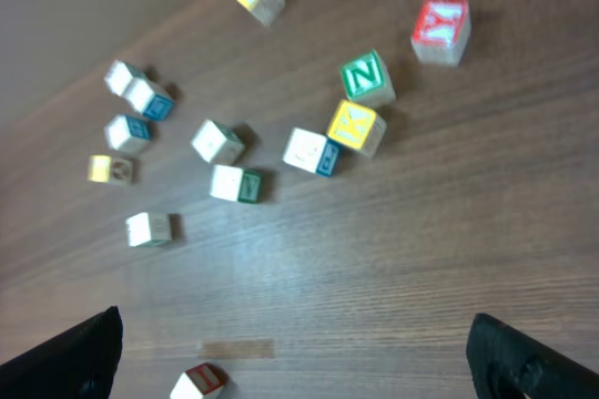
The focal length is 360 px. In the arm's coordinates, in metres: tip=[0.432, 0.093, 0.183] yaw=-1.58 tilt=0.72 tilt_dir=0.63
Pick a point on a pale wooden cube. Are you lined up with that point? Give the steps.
Pale wooden cube: at (217, 144)
Spot straight below the gripper: (417, 278)
Gap right in the picture ≈ -0.167 m
Gap up in the picture ≈ 0.114 m
Picture right, in the arm's axes = (cos(yaw), sin(yaw)) = (cos(-1.58), sin(-1.58)) = (-0.009, -1.000)
Picture up, in the arm's axes = (-sin(yaw), cos(yaw)) = (1.000, -0.009)
Move = gap right × picture right + gap up × picture up = -0.167 × (-0.009, -1.000) + 0.114 × (1.000, -0.009) = (0.116, 0.166) m
New position = tip + move = (0.432, 0.093) + (0.116, 0.166) = (0.548, 0.259) m
Distance to move = √(0.116² + 0.166²) = 0.203 m
Lined up (within 0.02 m)? 0.203 ≥ 0.02, so no
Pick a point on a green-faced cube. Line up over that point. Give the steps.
Green-faced cube: at (366, 77)
Spot straight below the gripper: (417, 278)
Gap right in the picture ≈ -0.025 m
Gap up in the picture ≈ 0.148 m
Picture right, in the arm's axes = (cos(yaw), sin(yaw)) = (cos(-1.58), sin(-1.58)) = (-0.009, -1.000)
Picture up, in the arm's axes = (-sin(yaw), cos(yaw)) = (1.000, -0.009)
Move = gap right × picture right + gap up × picture up = -0.025 × (-0.009, -1.000) + 0.148 × (1.000, -0.009) = (0.148, 0.024) m
New position = tip + move = (0.432, 0.093) + (0.148, 0.024) = (0.580, 0.117) m
Distance to move = √(0.148² + 0.024²) = 0.150 m
Lined up to begin with (within 0.02 m)? 0.150 ≥ 0.02, so no
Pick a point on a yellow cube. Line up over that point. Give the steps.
Yellow cube: at (358, 126)
Spot straight below the gripper: (417, 278)
Gap right in the picture ≈ -0.033 m
Gap up in the picture ≈ 0.110 m
Picture right, in the arm's axes = (cos(yaw), sin(yaw)) = (cos(-1.58), sin(-1.58)) = (-0.009, -1.000)
Picture up, in the arm's axes = (-sin(yaw), cos(yaw)) = (1.000, -0.009)
Move = gap right × picture right + gap up × picture up = -0.033 × (-0.009, -1.000) + 0.110 × (1.000, -0.009) = (0.110, 0.032) m
New position = tip + move = (0.432, 0.093) + (0.110, 0.032) = (0.542, 0.125) m
Distance to move = √(0.110² + 0.032²) = 0.115 m
Lined up to begin with (within 0.02 m)? 0.115 ≥ 0.02, so no
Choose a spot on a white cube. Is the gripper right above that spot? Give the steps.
White cube: at (149, 225)
Spot straight below the gripper: (417, 278)
Gap right in the picture ≈ -0.257 m
Gap up in the picture ≈ 0.043 m
Picture right, in the arm's axes = (cos(yaw), sin(yaw)) = (cos(-1.58), sin(-1.58)) = (-0.009, -1.000)
Picture up, in the arm's axes = (-sin(yaw), cos(yaw)) = (1.000, -0.009)
Move = gap right × picture right + gap up × picture up = -0.257 × (-0.009, -1.000) + 0.043 × (1.000, -0.009) = (0.045, 0.257) m
New position = tip + move = (0.432, 0.093) + (0.045, 0.257) = (0.477, 0.350) m
Distance to move = √(0.045² + 0.257²) = 0.261 m
Lined up (within 0.02 m)? 0.261 ≥ 0.02, so no
